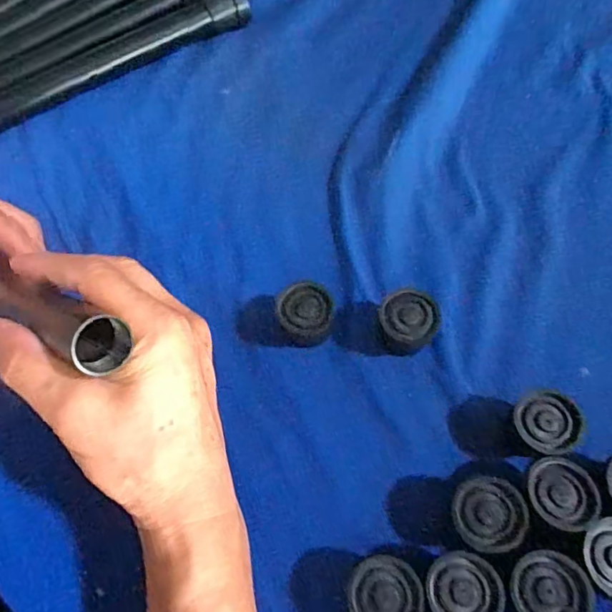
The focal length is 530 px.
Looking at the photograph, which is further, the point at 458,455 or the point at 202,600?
the point at 458,455

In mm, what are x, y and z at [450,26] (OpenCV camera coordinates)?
(122, -234, 441)

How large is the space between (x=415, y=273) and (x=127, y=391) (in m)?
0.203

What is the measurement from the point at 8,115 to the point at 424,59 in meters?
0.339

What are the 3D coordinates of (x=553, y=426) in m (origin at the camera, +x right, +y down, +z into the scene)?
(0.131, 0.064, 0.278)

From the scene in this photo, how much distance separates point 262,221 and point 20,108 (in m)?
0.224

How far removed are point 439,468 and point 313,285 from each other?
0.130 m

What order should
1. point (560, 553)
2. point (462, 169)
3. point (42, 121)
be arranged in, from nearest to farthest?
point (560, 553) → point (462, 169) → point (42, 121)

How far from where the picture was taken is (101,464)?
0.719ft

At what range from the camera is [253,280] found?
361mm

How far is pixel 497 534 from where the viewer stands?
0.840 feet

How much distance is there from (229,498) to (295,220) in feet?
0.677

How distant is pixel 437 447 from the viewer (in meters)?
0.308

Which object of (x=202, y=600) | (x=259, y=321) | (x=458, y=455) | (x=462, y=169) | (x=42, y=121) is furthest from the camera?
(x=42, y=121)

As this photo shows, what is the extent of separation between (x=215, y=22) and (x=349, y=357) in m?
0.313

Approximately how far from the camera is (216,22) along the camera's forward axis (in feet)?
1.461

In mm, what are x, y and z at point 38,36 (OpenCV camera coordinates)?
(-226, -229, 445)

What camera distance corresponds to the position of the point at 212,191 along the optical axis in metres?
0.397

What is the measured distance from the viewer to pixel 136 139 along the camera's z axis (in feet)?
1.368

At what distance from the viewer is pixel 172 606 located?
0.711 feet

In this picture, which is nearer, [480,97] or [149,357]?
[149,357]

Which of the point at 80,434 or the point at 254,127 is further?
the point at 254,127

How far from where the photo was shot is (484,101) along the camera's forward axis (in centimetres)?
40.7
